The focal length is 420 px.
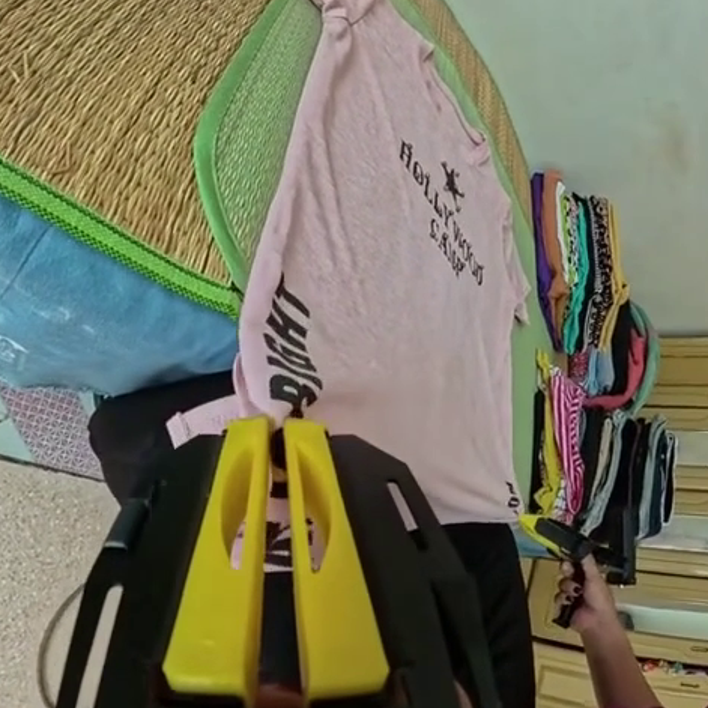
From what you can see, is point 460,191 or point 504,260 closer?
point 460,191

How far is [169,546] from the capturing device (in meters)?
0.071

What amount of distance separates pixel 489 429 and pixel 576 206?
1.025 m

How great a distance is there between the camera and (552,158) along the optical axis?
1344 mm

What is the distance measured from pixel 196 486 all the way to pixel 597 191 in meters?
1.759

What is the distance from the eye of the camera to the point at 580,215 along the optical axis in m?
1.290

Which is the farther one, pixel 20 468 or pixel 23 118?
pixel 20 468

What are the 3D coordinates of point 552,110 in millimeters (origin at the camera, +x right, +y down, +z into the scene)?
(636, -776, 1167)

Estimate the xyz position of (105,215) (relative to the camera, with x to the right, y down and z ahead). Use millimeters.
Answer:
(-130, -81, 200)

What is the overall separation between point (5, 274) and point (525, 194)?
1.401 m

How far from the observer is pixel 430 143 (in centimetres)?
63.3

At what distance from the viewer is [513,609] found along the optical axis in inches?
23.70

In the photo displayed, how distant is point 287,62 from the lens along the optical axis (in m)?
0.358

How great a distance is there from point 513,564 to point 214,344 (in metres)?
0.670

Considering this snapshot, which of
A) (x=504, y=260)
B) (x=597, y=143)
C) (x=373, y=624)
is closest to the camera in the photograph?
(x=373, y=624)

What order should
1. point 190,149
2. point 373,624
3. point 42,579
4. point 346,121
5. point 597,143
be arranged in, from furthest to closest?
point 597,143 > point 42,579 > point 346,121 > point 190,149 > point 373,624

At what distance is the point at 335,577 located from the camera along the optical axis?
0.235 feet

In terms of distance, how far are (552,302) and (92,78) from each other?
4.329 feet

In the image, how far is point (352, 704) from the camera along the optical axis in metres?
0.052

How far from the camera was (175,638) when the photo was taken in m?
0.054

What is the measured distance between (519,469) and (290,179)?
0.814m

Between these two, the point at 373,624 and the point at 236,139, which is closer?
the point at 373,624

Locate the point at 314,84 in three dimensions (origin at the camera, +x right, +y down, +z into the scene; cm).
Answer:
(-2.8, -26.5, 37.6)
